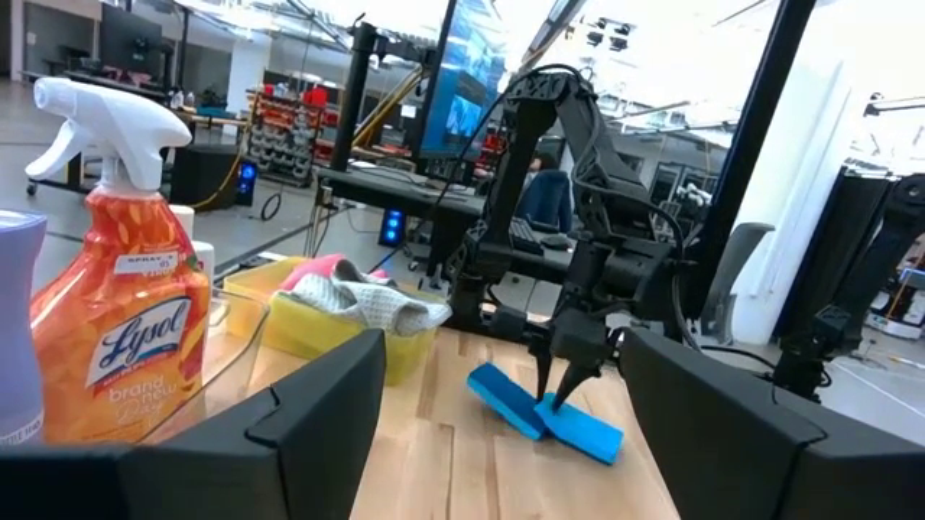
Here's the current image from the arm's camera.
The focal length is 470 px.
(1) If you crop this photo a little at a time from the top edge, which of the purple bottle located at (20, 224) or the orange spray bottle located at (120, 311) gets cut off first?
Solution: The purple bottle
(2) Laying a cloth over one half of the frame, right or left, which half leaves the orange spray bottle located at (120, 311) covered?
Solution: Left
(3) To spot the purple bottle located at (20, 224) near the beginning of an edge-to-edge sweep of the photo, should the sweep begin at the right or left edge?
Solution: Left
